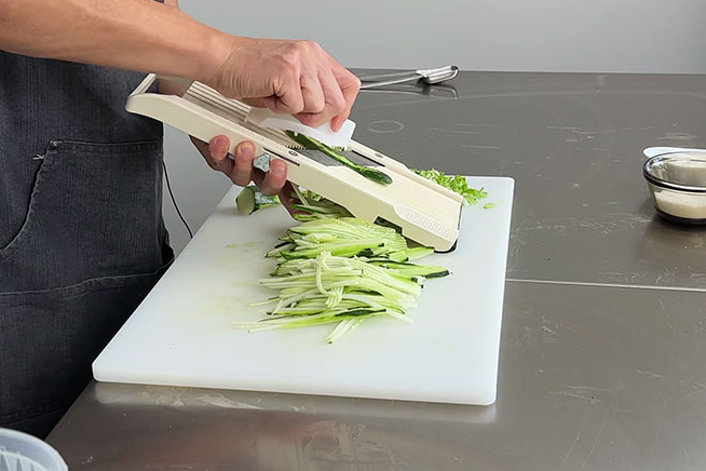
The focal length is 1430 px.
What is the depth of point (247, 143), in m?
1.043
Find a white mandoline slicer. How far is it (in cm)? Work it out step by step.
Pixel: (308, 166)
Endpoints: (139, 85), (458, 226)
Size in the image = √((458 - 139)² + (226 - 85)²) = 349 px
True size ≈ 25.9 cm
Distance = focal length × true size / size in the image = 1430 × 25.9 / 349 = 106.1 cm
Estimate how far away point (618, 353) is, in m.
0.954
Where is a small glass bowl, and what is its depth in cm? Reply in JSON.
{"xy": [694, 186], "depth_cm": 113.5}
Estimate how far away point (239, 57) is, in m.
0.985
